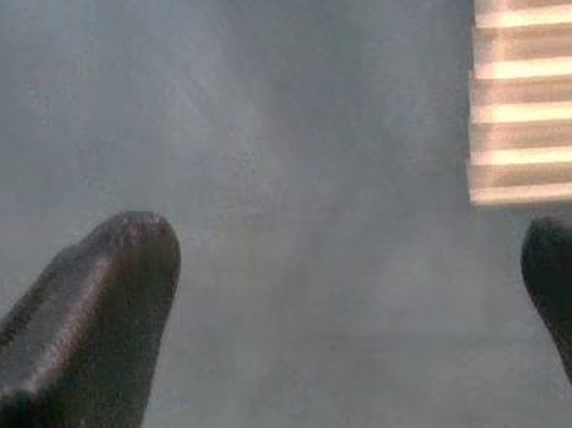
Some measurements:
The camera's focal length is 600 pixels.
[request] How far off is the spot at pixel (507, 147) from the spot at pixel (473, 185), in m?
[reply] 0.041 m
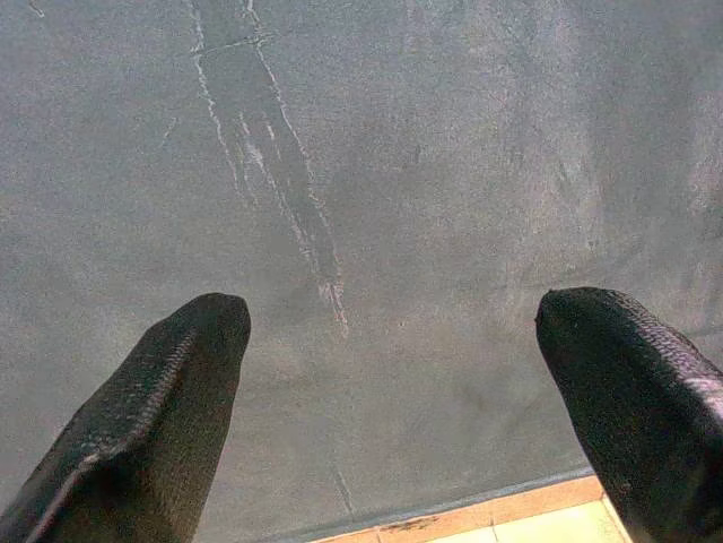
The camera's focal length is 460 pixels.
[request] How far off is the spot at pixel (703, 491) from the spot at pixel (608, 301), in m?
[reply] 0.033 m
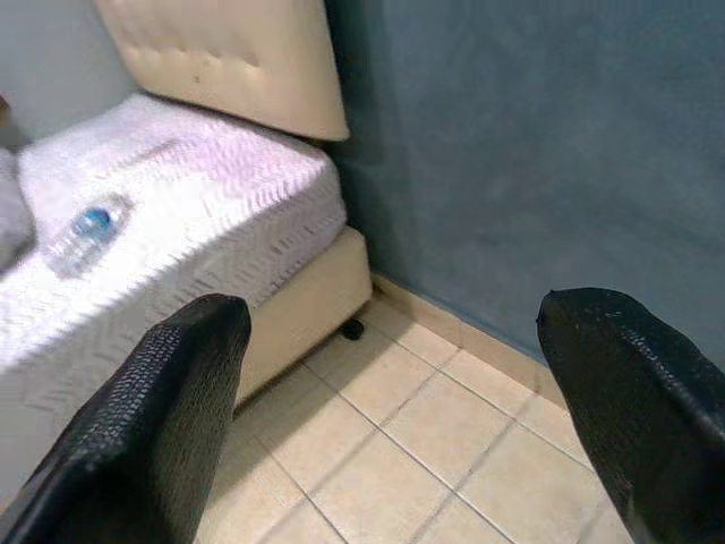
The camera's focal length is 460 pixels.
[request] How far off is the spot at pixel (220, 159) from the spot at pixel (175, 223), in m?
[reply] 0.210 m
